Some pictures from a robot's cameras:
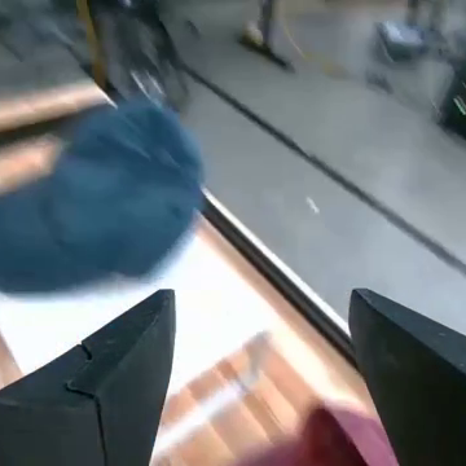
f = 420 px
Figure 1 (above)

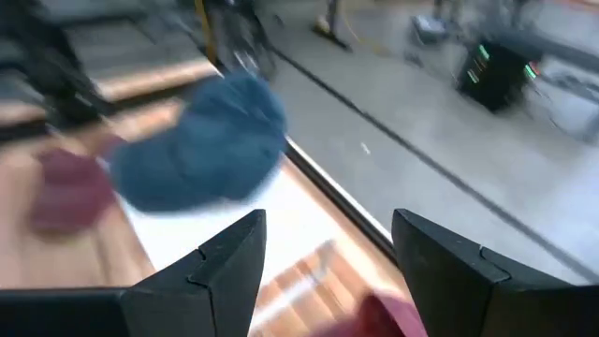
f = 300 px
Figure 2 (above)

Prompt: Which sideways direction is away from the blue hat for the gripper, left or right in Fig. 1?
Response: right

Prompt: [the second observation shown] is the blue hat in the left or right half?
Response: left

